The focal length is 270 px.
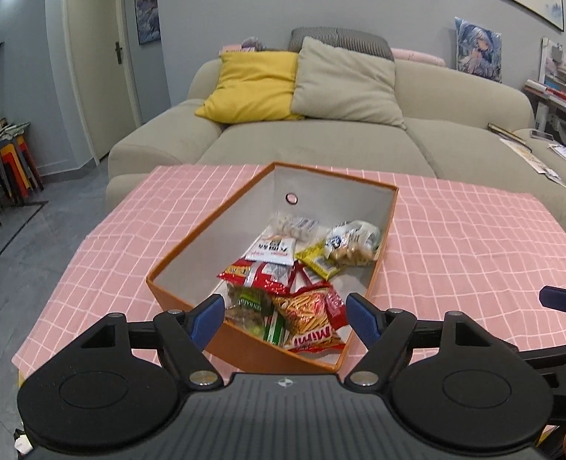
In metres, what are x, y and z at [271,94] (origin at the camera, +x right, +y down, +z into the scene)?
(-0.043, -0.517, 0.956)

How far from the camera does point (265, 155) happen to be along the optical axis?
0.755 m

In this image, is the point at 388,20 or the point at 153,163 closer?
the point at 153,163

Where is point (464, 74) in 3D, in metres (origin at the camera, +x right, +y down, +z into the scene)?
(0.961, -0.830, 1.036)

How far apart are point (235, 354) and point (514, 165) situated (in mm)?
1051

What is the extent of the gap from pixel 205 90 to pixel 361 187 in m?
1.082

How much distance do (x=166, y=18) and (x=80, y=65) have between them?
3.531 ft

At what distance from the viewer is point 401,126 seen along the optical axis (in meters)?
0.939

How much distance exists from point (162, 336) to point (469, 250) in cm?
51.5

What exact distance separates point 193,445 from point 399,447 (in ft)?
0.130

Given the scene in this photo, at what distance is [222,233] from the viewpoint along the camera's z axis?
37.2 centimetres

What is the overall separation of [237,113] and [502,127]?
4.479 ft

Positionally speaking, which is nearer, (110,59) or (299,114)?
(299,114)

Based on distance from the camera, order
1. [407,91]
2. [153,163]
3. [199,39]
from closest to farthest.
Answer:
1. [153,163]
2. [407,91]
3. [199,39]

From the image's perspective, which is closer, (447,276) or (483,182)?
(447,276)

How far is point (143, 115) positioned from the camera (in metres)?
2.484

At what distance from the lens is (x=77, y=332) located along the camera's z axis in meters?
0.312

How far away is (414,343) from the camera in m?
0.087

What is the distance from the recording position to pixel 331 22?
109.4 cm

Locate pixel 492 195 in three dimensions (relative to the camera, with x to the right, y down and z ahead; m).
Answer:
(0.551, -0.092, 0.559)

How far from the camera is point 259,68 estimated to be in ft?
3.306

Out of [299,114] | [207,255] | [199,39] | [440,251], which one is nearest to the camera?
[207,255]

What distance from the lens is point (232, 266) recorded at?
1.098 feet
